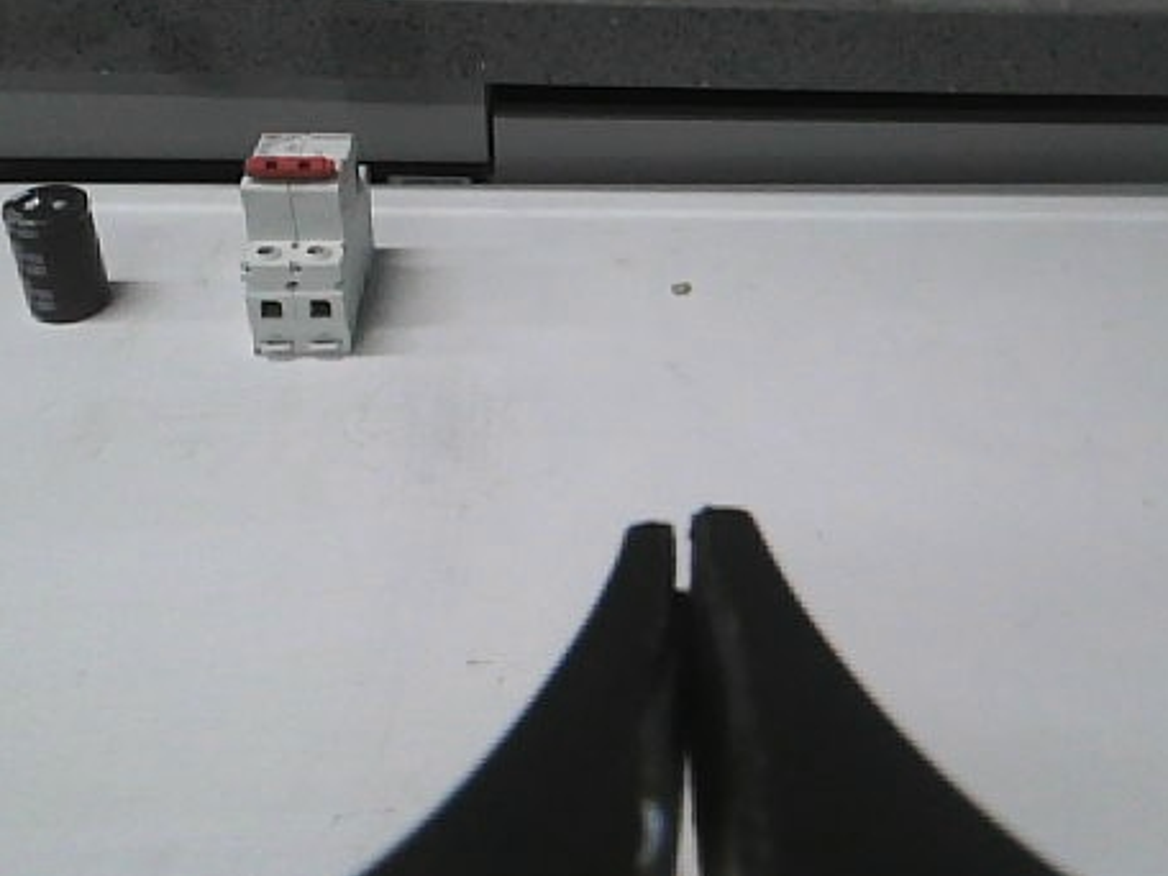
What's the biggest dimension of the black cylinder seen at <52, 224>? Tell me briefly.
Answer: It's 51 mm long.
